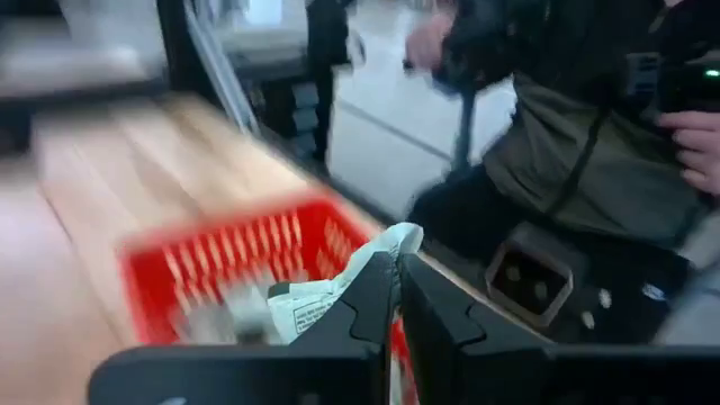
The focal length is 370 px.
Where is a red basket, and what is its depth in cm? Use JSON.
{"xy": [286, 237], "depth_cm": 22.1}
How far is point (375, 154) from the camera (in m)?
2.079
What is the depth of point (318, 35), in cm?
59.1
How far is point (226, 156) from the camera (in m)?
0.358
